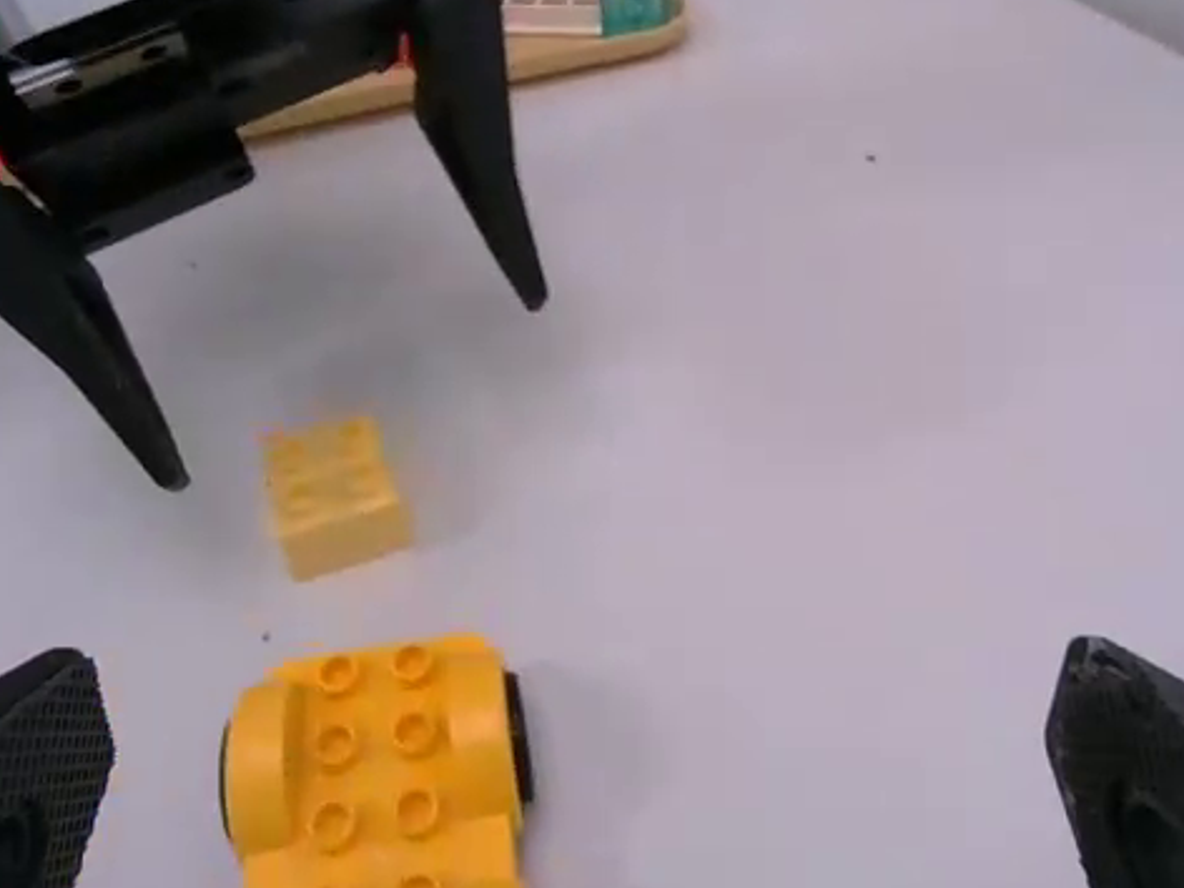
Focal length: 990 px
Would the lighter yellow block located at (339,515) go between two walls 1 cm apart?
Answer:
nope
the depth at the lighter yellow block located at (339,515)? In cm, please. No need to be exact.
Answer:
Looks like 25 cm.
